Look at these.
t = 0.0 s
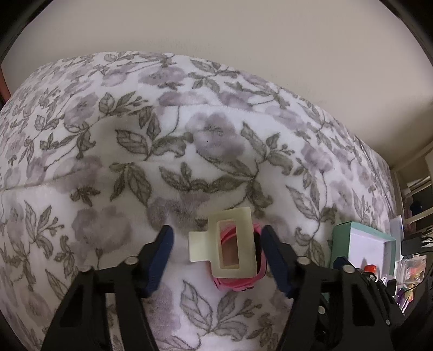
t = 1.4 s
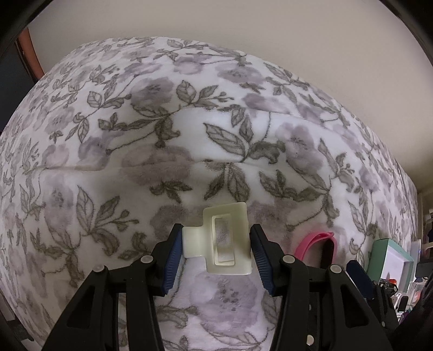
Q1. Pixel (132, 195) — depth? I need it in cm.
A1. Approximately 14 cm.

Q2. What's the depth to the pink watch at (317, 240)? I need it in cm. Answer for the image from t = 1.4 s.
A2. Close to 14 cm.

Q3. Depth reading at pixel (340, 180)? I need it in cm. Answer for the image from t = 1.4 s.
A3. Close to 18 cm.

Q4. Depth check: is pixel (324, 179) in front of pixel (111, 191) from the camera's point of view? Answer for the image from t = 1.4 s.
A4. Nope

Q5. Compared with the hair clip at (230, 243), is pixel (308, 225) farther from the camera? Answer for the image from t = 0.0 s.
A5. Yep

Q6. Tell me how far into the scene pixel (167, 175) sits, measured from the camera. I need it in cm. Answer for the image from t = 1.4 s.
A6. 15 cm, roughly.

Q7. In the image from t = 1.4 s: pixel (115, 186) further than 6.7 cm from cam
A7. Yep

